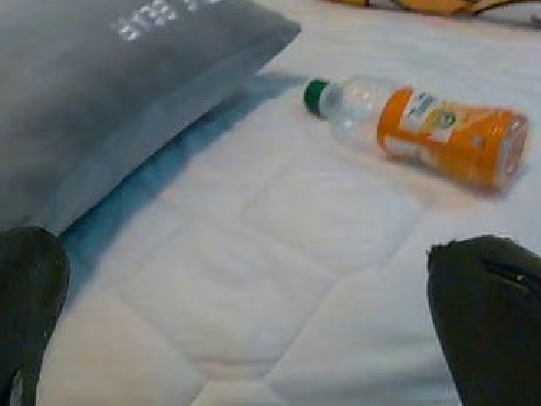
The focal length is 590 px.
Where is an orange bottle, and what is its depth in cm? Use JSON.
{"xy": [475, 144], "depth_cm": 40.1}
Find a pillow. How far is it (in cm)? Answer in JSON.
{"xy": [10, 108], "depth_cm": 36.0}
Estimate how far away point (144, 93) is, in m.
0.426
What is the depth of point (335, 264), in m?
0.404
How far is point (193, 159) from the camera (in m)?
0.499
